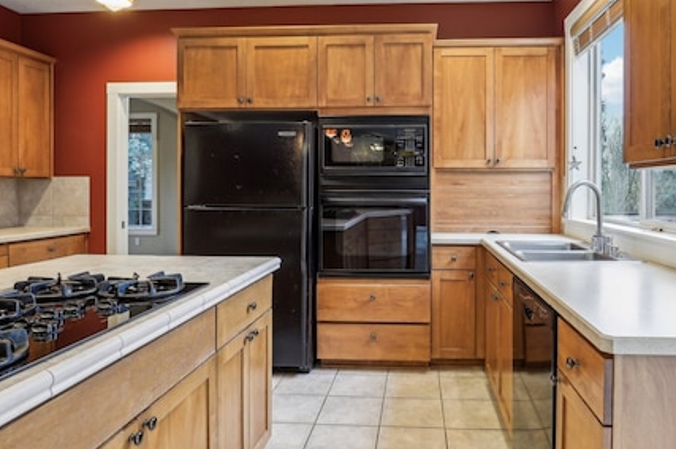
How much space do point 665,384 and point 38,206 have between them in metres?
4.59

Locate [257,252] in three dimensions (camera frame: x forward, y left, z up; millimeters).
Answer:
(3151, 502, -167)

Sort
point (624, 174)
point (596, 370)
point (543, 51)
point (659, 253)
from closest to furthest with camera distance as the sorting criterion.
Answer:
1. point (596, 370)
2. point (659, 253)
3. point (624, 174)
4. point (543, 51)

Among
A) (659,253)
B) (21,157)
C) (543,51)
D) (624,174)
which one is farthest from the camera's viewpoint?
(21,157)

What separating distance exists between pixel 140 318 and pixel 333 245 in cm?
199

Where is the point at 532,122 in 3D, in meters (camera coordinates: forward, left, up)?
(3.12, -1.37, 0.72)

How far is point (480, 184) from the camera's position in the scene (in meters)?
3.42

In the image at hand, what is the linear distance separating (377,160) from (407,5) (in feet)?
4.56

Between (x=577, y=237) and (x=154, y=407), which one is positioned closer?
(x=154, y=407)

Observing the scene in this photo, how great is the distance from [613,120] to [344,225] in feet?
5.92

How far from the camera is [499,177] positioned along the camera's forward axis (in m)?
3.37

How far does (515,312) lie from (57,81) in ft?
13.3

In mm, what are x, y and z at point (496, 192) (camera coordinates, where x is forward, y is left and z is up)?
(3397, -1195, 247)

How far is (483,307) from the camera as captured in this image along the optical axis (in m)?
2.95

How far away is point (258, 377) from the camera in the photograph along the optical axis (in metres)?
2.06

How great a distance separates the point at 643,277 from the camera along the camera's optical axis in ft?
5.34

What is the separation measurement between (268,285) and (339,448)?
85 cm

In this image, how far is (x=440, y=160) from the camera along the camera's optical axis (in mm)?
3254

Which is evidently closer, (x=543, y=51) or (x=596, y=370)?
(x=596, y=370)

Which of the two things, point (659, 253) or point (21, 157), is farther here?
point (21, 157)

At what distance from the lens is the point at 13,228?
4121 mm

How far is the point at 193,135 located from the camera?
319 cm

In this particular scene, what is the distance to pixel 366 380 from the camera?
10.0 feet
